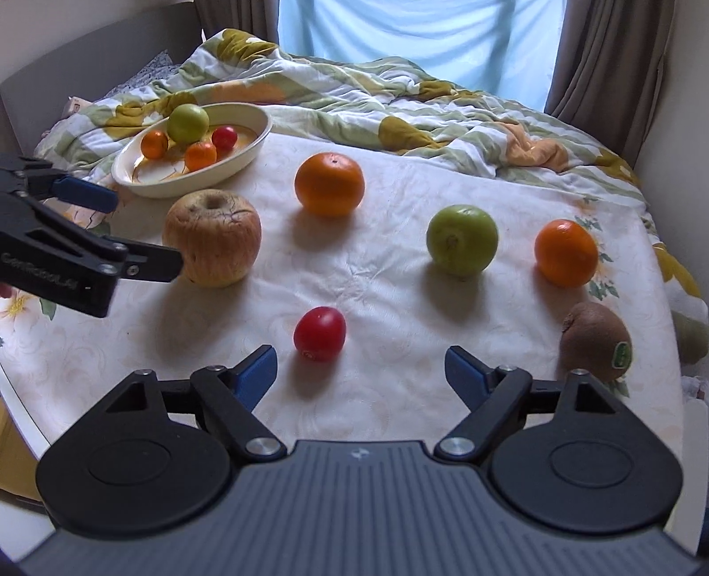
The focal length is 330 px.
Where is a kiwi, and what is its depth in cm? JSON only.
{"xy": [595, 340], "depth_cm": 16.2}
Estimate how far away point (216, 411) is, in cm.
6.8
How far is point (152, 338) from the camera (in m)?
0.190
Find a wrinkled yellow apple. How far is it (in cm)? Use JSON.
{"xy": [211, 243], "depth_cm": 18.3}
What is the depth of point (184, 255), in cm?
18.1
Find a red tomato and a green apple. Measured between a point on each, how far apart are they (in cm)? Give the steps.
Red tomato: at (319, 334), depth ≈ 17.8 cm
Green apple: at (462, 239), depth ≈ 21.1 cm
Offset in the image plane ≈ 10.6 cm
Depth offset = 21.1 - 17.8 = 3.3 cm
Straight-line distance = √(offset in the image plane² + depth offset²) = √(10.6² + 3.3²) = 11.1 cm
